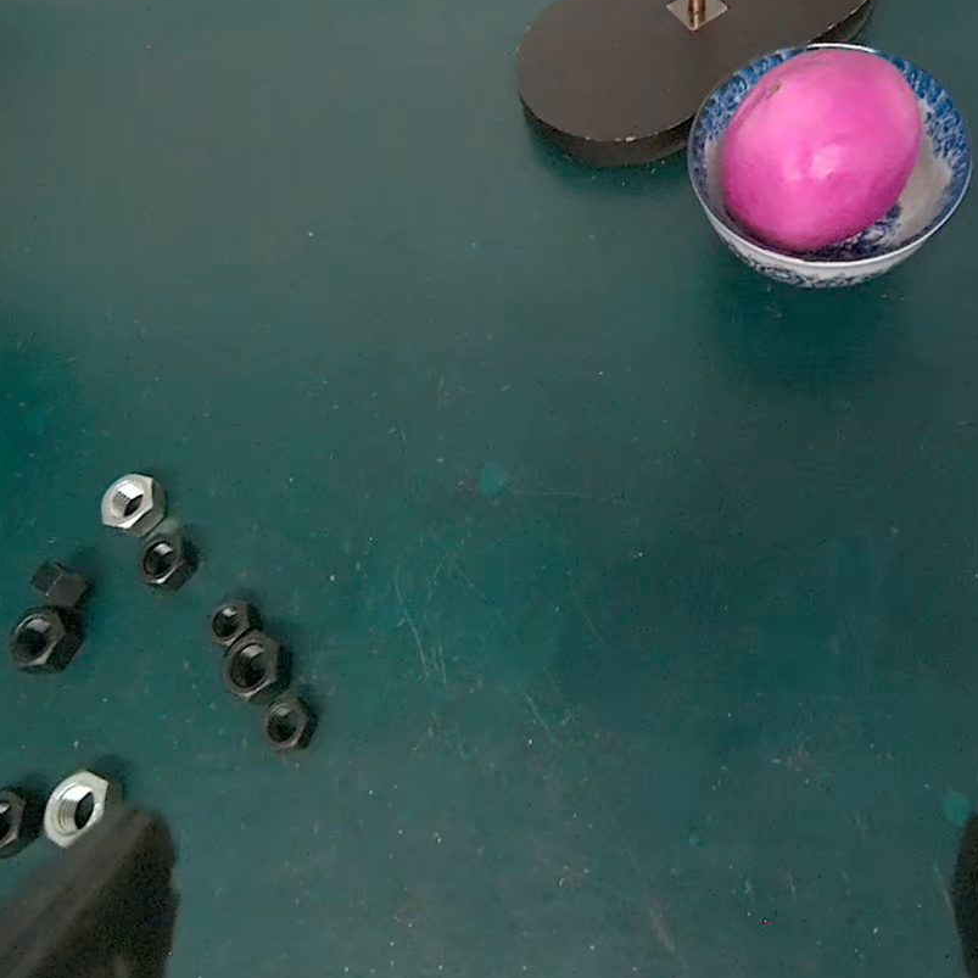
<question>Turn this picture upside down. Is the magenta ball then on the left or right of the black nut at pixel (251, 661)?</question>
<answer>left</answer>
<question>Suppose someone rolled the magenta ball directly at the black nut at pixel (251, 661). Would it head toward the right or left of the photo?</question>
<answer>left</answer>
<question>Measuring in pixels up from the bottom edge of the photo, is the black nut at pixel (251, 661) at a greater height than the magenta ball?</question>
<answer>no</answer>
